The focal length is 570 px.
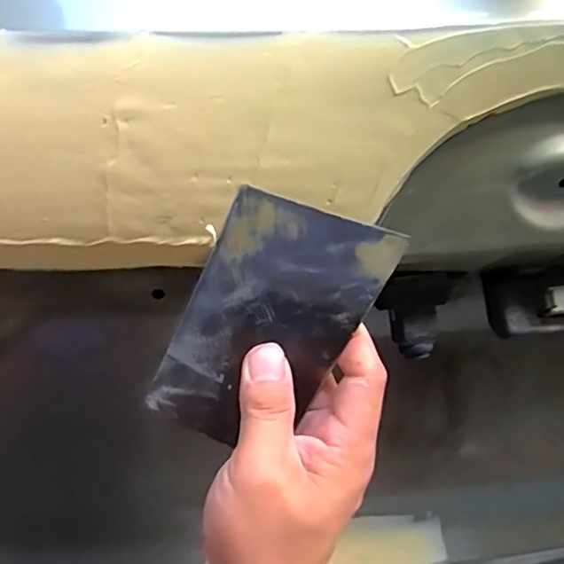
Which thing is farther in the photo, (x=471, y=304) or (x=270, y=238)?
(x=471, y=304)

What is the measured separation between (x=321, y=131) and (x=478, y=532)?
36.1 centimetres

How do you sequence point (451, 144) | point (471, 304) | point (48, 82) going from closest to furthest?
point (48, 82) < point (451, 144) < point (471, 304)

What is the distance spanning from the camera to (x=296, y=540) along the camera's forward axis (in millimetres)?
232

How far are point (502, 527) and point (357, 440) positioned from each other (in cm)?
27.8

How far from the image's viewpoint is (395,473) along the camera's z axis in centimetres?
41.1

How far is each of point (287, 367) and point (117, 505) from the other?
25.1cm

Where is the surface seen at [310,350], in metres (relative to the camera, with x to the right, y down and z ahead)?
(0.013, 0.032, 0.265)

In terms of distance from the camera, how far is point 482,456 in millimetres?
422

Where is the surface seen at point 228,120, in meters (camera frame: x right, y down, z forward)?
(-0.022, -0.067, 0.235)

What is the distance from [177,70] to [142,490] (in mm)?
330

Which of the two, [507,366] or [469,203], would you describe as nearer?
[469,203]

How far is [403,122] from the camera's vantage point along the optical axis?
9.58 inches

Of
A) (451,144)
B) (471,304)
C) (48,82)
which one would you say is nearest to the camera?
(48,82)

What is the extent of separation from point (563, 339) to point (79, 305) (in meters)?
0.309

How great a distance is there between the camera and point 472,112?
9.77 inches

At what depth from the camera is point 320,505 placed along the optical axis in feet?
0.775

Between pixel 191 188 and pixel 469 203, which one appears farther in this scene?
pixel 469 203

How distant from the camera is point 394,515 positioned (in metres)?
0.441

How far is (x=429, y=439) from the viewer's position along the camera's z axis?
40.4cm

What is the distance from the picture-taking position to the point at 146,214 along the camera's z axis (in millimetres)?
246

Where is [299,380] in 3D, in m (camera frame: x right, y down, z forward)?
(0.008, 0.047, 0.270)

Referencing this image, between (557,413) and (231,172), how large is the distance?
314 mm
